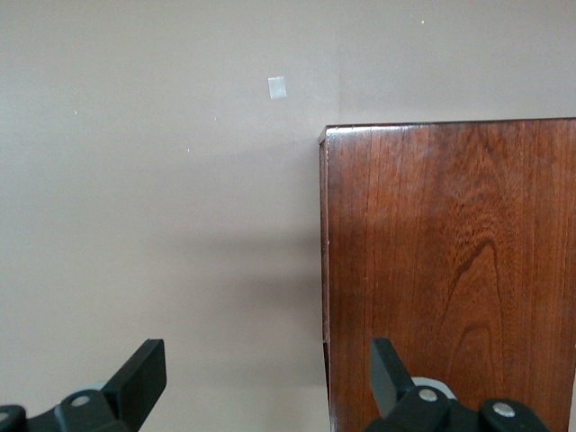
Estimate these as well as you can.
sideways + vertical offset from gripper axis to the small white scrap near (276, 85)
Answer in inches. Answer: 0.4 to the left; 9.1 up
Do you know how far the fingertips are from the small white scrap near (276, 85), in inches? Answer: 17.4
